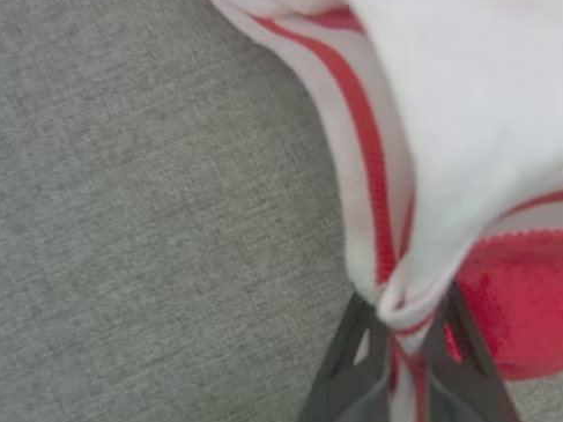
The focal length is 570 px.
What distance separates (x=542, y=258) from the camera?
130 millimetres

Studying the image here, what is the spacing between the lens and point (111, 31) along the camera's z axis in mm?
143

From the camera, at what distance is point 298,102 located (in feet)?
0.450

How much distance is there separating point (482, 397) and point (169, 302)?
8.3 centimetres

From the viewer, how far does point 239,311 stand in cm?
13.4

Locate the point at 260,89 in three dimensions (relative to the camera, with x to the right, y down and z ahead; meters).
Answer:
(-0.004, -0.029, 0.138)

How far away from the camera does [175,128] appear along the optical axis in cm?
13.9

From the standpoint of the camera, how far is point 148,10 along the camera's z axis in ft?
0.468

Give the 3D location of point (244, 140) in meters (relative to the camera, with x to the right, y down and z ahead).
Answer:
(-0.008, -0.017, 0.137)

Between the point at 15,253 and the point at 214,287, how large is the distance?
0.045 metres

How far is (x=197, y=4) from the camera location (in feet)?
0.465

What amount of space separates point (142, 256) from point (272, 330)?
3.4 centimetres

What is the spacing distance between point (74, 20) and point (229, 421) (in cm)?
10.0

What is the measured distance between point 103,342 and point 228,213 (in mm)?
41

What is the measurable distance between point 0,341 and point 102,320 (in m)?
0.023

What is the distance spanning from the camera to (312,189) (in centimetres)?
13.5

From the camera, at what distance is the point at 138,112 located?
0.140 meters

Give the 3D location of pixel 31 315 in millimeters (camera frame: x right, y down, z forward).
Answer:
(-56, 24, 138)
